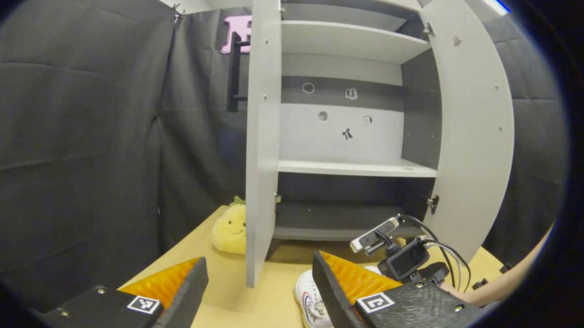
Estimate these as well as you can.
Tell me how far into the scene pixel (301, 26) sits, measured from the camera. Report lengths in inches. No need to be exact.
19 in from the camera.

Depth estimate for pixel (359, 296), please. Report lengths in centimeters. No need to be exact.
Close to 9 cm.

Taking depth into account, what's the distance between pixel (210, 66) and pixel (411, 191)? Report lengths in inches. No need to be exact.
About 46 in apart.

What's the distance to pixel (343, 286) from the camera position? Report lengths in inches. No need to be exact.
Estimated at 4 in.

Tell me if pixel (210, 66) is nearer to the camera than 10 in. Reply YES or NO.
NO

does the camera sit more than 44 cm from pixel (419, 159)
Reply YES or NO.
YES

